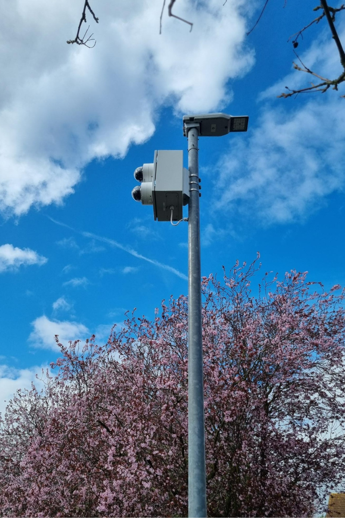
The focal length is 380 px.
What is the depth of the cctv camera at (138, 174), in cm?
412.1
